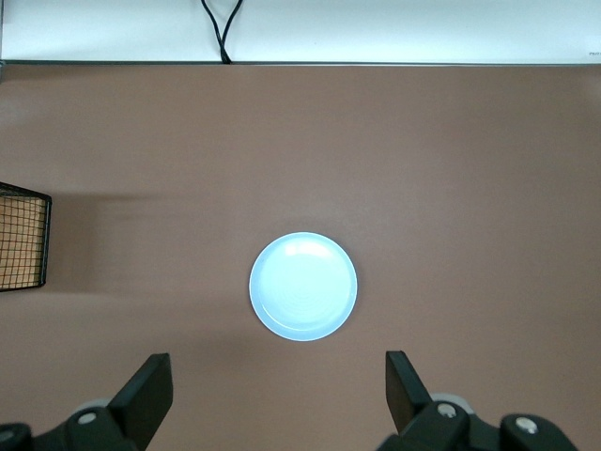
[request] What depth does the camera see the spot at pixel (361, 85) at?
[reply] 669mm
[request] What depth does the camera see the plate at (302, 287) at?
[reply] 635mm
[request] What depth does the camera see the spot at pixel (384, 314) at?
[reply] 638mm
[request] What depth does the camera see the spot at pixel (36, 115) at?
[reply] 642mm
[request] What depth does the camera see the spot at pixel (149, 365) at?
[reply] 137mm
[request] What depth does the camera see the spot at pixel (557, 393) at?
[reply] 636mm
